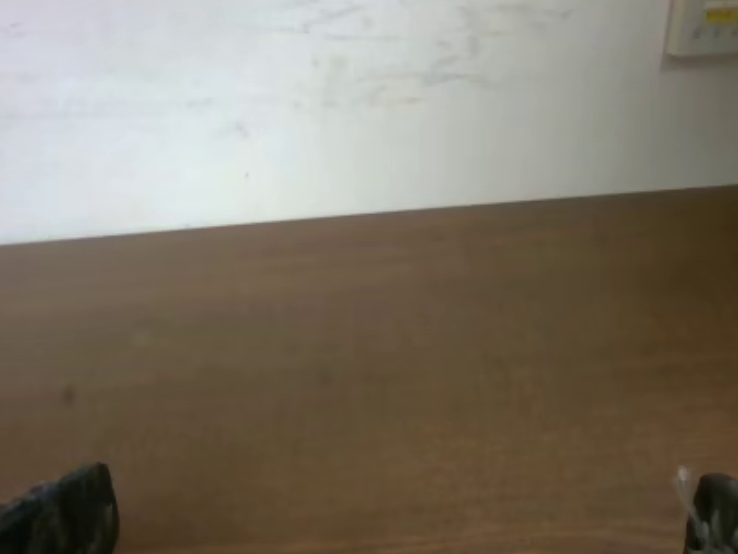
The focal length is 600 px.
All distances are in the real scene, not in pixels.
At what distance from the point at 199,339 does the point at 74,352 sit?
91mm

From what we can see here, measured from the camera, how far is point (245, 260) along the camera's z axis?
562 mm

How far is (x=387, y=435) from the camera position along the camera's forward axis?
0.348m

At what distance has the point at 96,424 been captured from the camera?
378 millimetres

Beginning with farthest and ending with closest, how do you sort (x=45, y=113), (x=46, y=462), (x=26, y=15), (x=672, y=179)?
(x=672, y=179), (x=45, y=113), (x=26, y=15), (x=46, y=462)

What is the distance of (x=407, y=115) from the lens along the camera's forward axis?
1.918 ft

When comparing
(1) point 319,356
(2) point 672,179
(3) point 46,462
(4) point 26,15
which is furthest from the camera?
(2) point 672,179

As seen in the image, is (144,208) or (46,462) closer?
(46,462)

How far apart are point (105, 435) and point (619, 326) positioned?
0.349 metres

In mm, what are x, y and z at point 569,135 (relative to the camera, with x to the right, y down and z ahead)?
(206, -145, 600)

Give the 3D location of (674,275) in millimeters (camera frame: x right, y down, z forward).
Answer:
(253, -2, 479)

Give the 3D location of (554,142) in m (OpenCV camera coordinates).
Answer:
(0.191, -0.138, 0.603)

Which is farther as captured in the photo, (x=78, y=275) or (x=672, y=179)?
(x=672, y=179)

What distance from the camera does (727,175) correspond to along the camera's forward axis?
62.8 centimetres

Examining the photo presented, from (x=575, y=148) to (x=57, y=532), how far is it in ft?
1.993

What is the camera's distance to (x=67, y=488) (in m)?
0.085

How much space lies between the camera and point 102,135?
1.915ft

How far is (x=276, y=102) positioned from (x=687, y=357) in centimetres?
41.7

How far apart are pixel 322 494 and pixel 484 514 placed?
84 millimetres

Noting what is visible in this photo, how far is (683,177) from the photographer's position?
2.057 feet

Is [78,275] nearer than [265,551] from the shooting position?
No

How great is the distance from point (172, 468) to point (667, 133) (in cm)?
55.9

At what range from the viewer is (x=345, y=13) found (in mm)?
541
